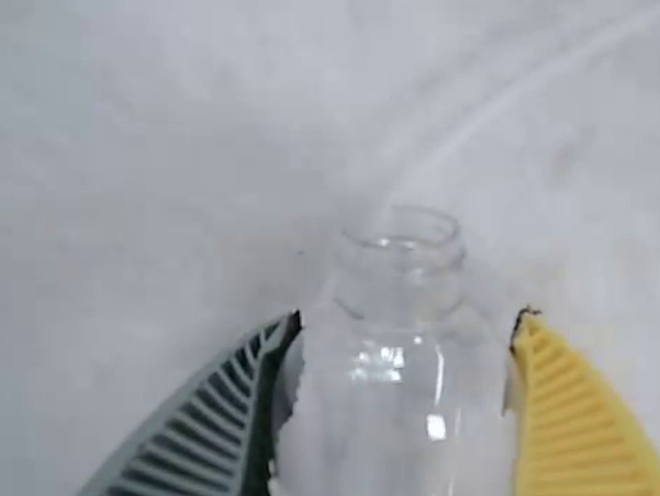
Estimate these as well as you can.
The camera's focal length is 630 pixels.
pixel x=588, y=269 camera distance (meters): 0.132
pixel x=165, y=386 compared to pixel x=504, y=123, nearer: pixel x=504, y=123
pixel x=344, y=209 z distance from camera (meters): 0.134
